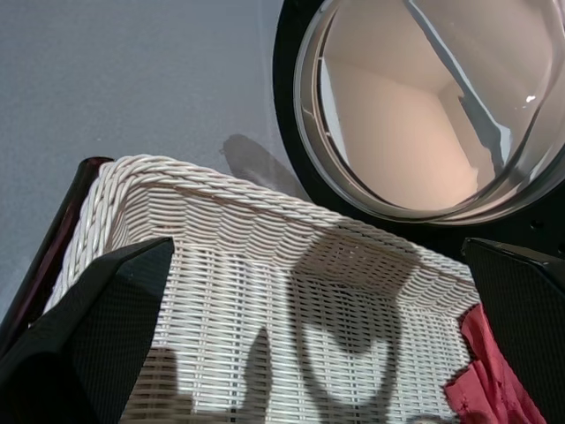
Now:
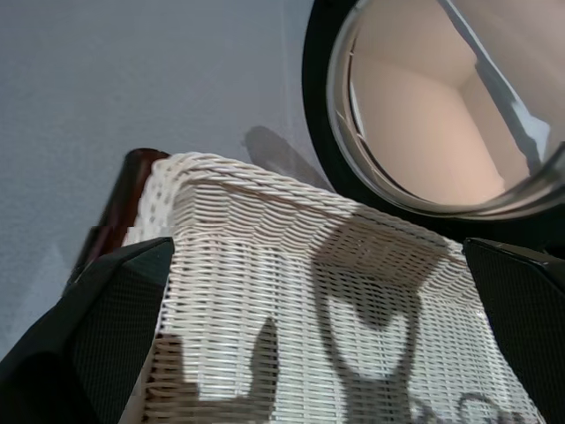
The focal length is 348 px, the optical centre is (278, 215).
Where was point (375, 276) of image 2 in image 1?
[345, 283]
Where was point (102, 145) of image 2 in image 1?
[75, 153]
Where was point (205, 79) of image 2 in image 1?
[183, 88]
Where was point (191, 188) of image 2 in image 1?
[142, 191]
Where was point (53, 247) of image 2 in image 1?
[19, 259]
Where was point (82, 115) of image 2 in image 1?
[54, 123]
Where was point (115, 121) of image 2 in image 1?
[89, 129]
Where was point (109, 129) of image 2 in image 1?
[83, 137]
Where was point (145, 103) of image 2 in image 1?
[121, 112]
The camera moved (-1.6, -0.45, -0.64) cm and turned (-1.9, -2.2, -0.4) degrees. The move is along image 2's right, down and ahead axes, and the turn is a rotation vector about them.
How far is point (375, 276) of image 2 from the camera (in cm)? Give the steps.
Match in image 1: (345, 283)
Lens distortion: small
With the camera's turn undone = (345, 283) rotated by (1.9, 2.2, 0.4) degrees = (358, 272)
Parallax in x = 358 - 375 = -17 px
Pixels from centre = 358 - 278 = 80 px
Depth = (focal length · move right - pixels from centre · move ahead) / parallax = (348 · (-1.6) - 80 · (-0.64)) / (-17) = (-556.8 - (-51.2)) / (-17) = -505.6 / (-17) = 29.7 cm
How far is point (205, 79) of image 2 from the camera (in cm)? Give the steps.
Match in image 1: (183, 88)
Lens distortion: small
With the camera's turn undone = (183, 88) rotated by (1.9, 2.2, 0.4) degrees = (197, 75)
Parallax in x = 197 - 205 = -8 px, too small to triangulate
Depth by eye ≈ 79.4 cm
